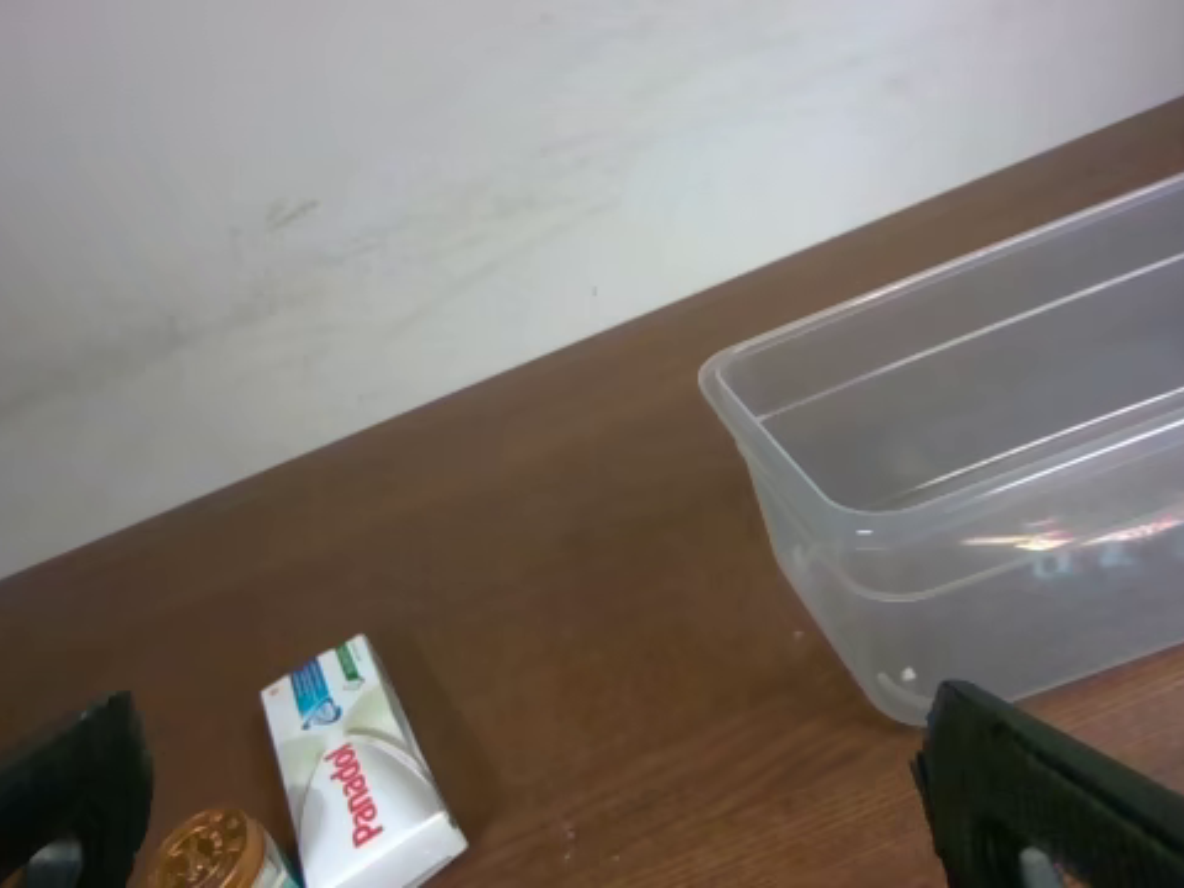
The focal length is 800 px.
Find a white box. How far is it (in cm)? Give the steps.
Pixel: (373, 822)
Edge pixels: (292, 806), (416, 746)
Size in the image = sqrt((416 - 292)^2 + (806 - 746)^2) = 138 px
Physical size ≈ 4.9 cm
Depth = focal length * physical size / size in the image = 800 * 4.9 / 138 = 28.4 cm
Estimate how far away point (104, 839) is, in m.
0.086
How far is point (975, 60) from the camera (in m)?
0.603
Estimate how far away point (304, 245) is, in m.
0.575
